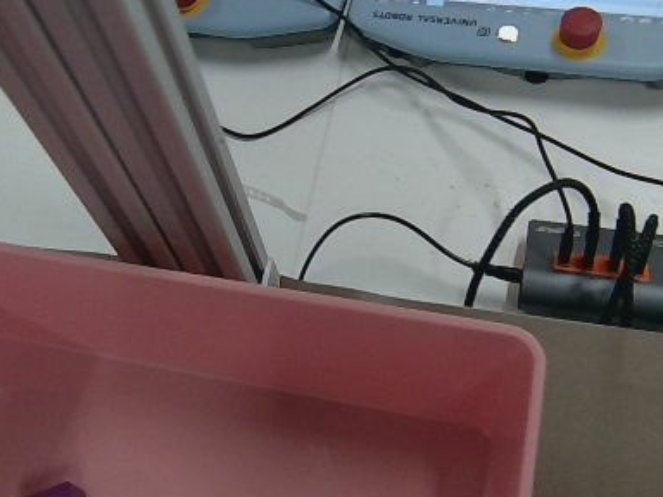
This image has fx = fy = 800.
Of the surface at (126, 275) and the surface at (323, 9), nearest the camera position is the surface at (126, 275).
The distance from the camera to the surface at (315, 80) is 64.2 centimeters.
As for the surface at (565, 190) and the surface at (282, 316), the farther away is the surface at (565, 190).
Measured in 3D, the distance from the surface at (315, 80) to the surface at (126, 275) is 35.3 centimeters.
distance from the surface at (282, 316) to the surface at (223, 392) is roughly 9.4 centimeters
